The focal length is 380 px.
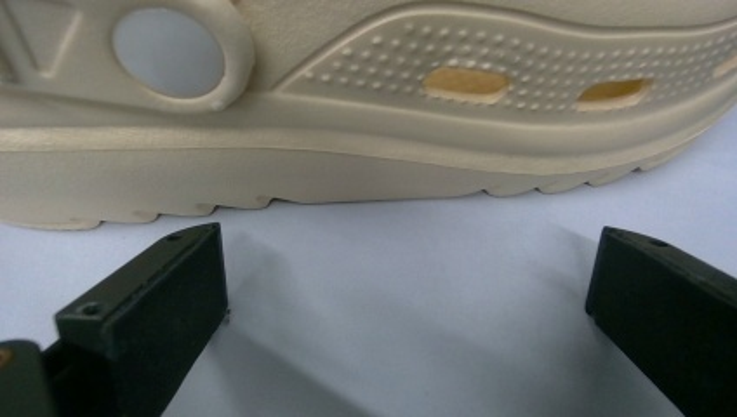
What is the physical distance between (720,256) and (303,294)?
137 millimetres

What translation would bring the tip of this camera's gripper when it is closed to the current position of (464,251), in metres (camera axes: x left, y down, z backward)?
(-0.023, 0.008, -0.012)

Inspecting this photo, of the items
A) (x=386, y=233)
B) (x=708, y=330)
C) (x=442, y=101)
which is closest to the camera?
(x=708, y=330)

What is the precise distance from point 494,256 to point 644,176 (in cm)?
7.0

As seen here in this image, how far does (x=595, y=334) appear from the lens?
11.2 centimetres

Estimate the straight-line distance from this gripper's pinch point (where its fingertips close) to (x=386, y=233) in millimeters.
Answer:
15

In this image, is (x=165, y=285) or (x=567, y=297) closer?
(x=165, y=285)

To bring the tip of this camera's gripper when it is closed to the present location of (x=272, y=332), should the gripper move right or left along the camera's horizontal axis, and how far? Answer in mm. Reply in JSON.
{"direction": "left", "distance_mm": 37}

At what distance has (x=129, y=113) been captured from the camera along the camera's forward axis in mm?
89

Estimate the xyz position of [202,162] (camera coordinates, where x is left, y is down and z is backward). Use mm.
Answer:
(46, -13, -104)

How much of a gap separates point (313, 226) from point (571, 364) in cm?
8.8

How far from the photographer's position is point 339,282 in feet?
0.392

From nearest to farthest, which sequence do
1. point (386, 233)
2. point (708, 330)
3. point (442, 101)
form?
point (708, 330) < point (442, 101) < point (386, 233)

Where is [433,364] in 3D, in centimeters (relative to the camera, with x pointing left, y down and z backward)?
(-1.9, 4.5, -10.9)

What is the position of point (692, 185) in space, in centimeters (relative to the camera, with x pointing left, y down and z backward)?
(-11.9, -0.9, -13.7)

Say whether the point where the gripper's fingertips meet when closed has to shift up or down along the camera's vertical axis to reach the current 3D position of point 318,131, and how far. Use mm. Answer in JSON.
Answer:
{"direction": "up", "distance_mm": 27}

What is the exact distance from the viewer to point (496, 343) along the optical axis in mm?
111

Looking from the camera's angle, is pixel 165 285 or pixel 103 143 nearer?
pixel 165 285

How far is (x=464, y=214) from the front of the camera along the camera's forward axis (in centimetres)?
13.2

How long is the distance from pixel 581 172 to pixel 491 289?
5.0cm

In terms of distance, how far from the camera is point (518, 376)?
0.351 feet

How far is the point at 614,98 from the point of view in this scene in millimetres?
104

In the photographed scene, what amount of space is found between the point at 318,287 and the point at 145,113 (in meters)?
0.067

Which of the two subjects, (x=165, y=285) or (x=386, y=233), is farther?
(x=386, y=233)

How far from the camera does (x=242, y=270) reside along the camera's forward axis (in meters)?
0.121

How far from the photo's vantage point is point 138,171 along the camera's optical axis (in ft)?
0.344

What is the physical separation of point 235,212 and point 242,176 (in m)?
0.024
